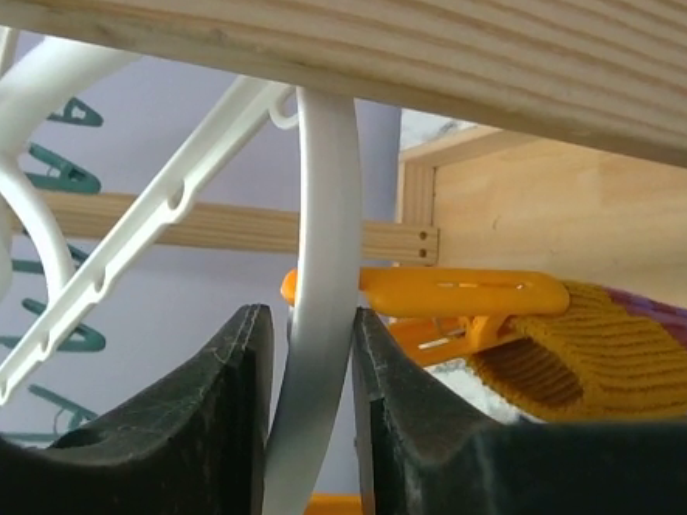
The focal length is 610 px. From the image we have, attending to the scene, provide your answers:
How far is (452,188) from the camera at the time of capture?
750 millimetres

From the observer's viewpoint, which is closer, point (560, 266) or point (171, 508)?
point (171, 508)

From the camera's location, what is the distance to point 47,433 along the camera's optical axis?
2.321ft

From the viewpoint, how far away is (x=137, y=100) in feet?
2.520

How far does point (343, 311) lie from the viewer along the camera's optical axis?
0.136 metres

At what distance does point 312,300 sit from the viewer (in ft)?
0.440

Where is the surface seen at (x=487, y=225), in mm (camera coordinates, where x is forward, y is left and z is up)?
(687, -162, 36)

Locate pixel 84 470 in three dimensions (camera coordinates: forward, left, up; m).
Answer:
(0.043, 0.018, -0.015)

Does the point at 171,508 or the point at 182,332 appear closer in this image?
the point at 171,508

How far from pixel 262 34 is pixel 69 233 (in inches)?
19.92

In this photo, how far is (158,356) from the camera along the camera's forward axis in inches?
30.26

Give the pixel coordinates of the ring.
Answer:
[326, 205]

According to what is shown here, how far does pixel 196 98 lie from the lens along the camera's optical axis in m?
0.803

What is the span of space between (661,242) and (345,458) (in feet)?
1.858

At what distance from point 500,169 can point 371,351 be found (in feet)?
1.971

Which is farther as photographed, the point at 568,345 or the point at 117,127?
the point at 117,127

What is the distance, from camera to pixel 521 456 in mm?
32

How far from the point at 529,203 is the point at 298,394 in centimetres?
54.1
